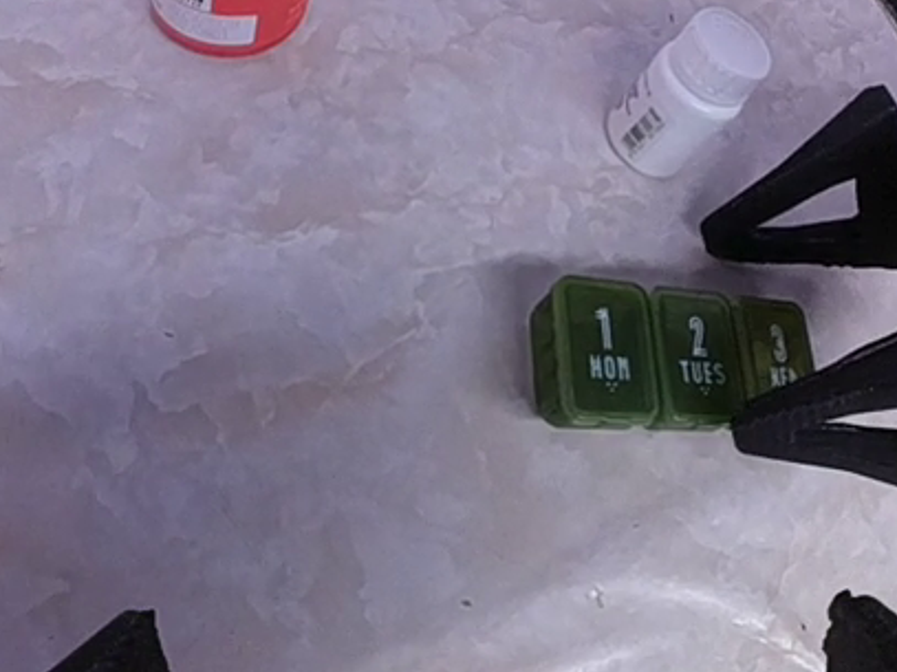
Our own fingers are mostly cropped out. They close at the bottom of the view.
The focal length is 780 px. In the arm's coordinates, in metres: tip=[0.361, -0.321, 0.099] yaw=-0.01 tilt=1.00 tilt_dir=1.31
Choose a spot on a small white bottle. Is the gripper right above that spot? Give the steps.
Small white bottle: at (697, 84)
Going straight down, the gripper lands at: (360, 657)
Error right in the picture ≈ 0.084 m
Error up in the picture ≈ 0.158 m
Picture right, in the arm's axes = (cos(yaw), sin(yaw)) = (cos(-0.01), sin(-0.01)) = (1.000, -0.010)
Picture up, in the arm's axes = (-sin(yaw), cos(yaw)) = (0.010, 1.000)
Move = error right · picture right + error up · picture up = 0.084 · (1.000, -0.010) + 0.158 · (0.010, 1.000) = (0.086, 0.157) m
Goal = tip + move = (0.361, -0.321) + (0.086, 0.157) = (0.447, -0.164) m
Distance to move = √(0.086² + 0.157²) = 0.179 m
Lined up (within 0.02 m)? 0.179 ≥ 0.02, so no
